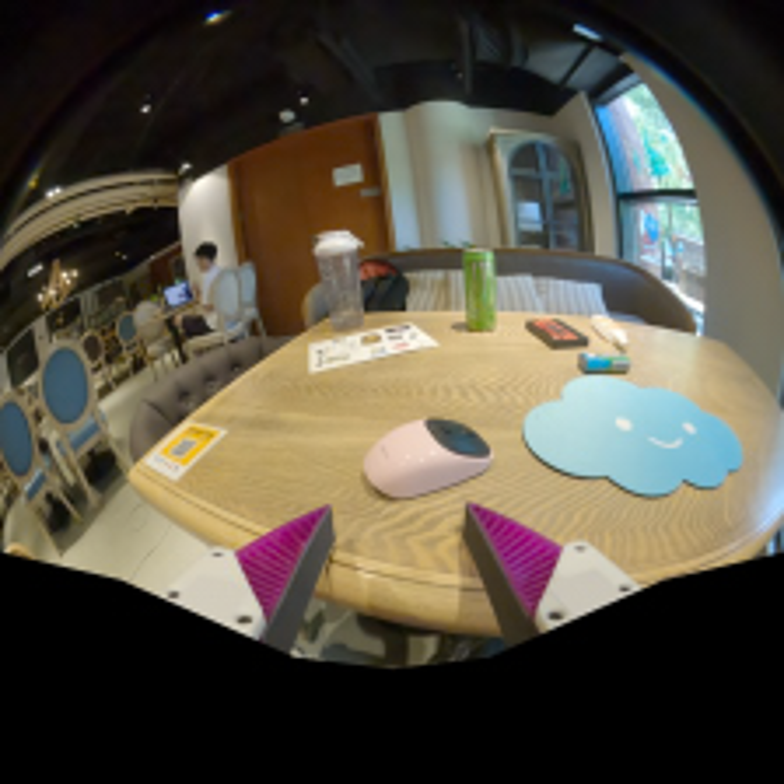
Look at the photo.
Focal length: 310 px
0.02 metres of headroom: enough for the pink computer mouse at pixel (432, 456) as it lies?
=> No
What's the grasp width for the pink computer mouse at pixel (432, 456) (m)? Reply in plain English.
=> The physical width of the pink computer mouse at pixel (432, 456) comes out to 0.053 metres.
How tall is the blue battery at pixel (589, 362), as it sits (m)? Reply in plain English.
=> In this pose, the height of the blue battery at pixel (589, 362) is 0.020 metres.
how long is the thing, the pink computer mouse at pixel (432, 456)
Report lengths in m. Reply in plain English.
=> The real-world length of the pink computer mouse at pixel (432, 456) comes to approximately 0.100 metres.
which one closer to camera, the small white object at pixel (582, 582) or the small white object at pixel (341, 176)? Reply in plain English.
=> The small white object at pixel (582, 582) and the small white object at pixel (341, 176) differ in depth, and the closer of them is the small white object at pixel (582, 582).
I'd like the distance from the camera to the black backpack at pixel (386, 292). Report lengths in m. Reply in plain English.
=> The black backpack at pixel (386, 292) appears at a camera distance of 1.456 metres.
